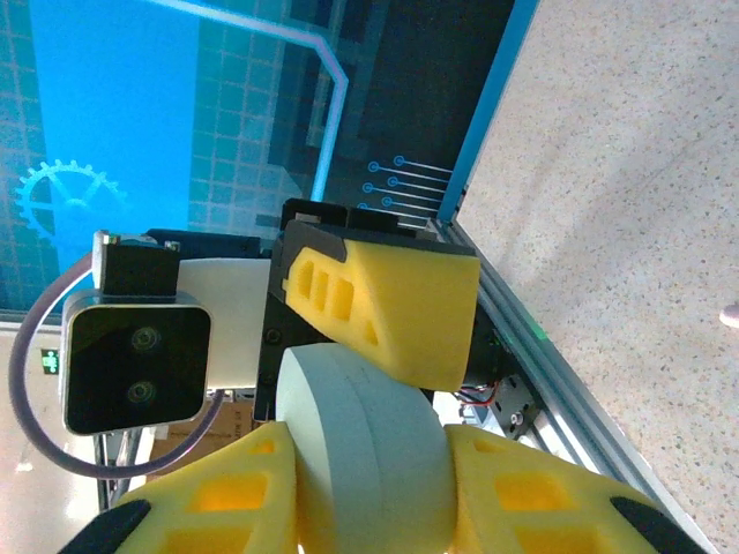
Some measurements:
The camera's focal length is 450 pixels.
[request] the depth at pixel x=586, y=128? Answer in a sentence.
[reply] That's 0.464 metres.
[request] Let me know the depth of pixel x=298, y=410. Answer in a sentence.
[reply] It's 0.087 metres away.
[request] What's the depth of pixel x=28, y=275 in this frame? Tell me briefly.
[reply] 0.723 metres or so.
